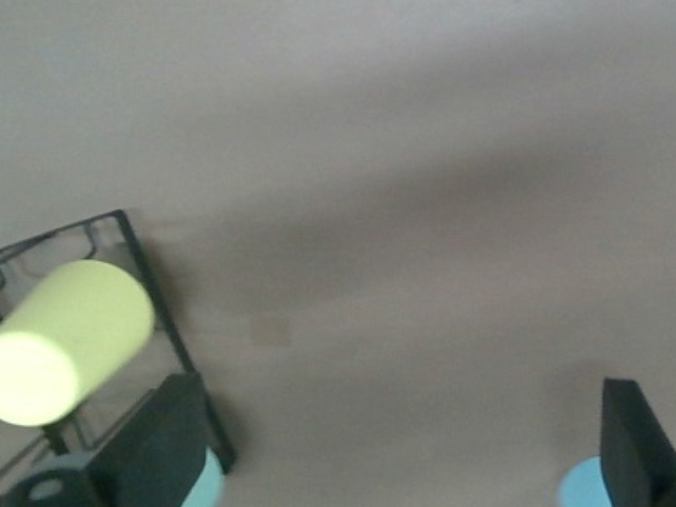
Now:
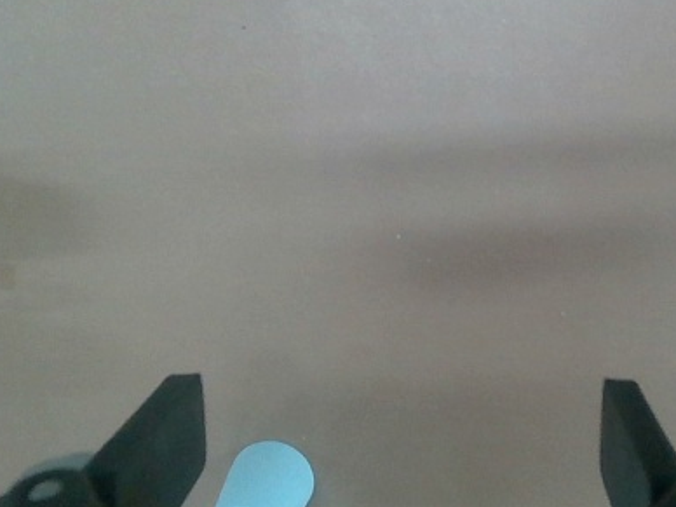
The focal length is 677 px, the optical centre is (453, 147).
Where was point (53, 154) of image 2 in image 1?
[310, 186]
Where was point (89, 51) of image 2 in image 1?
[334, 59]
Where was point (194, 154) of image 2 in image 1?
[475, 154]
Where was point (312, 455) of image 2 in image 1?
hidden
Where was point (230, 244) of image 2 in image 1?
[531, 247]
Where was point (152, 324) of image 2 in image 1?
[454, 352]
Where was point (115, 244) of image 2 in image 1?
[399, 273]
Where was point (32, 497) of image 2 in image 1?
on the gripper
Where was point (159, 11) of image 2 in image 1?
out of view
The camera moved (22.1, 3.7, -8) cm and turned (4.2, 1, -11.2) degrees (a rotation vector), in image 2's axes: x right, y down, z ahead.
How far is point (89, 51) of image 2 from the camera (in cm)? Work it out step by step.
Match in image 1: (334, 59)
Lens distortion: small
With the camera's turn undone = (334, 59) rotated by (-4.2, -1, 11.2) degrees = (337, 86)
Shift in x = 337 - 89 = 248 px
Pixels from centre = 337 - 453 = -116 px
Depth = (focal length * move right - pixels from centre * move ahead) / shift = (677 * 22.1 - (-116) * (-8)) / 248 = (14961.7 - 928) / 248 = 14033.7 / 248 = 56.6 cm
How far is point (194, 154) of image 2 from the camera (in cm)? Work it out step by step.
Match in image 1: (475, 154)
Lens distortion: small
With the camera's turn undone = (475, 154) rotated by (-4.2, -1, 11.2) degrees = (457, 206)
Shift in x = 457 - 194 = 263 px
Pixels from centre = 457 - 453 = 4 px
Depth = (focal length * move right - pixels from centre * move ahead) / shift = (677 * 22.1 - 4 * (-8)) / 263 = (14961.7 - (-32)) / 263 = 14993.7 / 263 = 57.0 cm
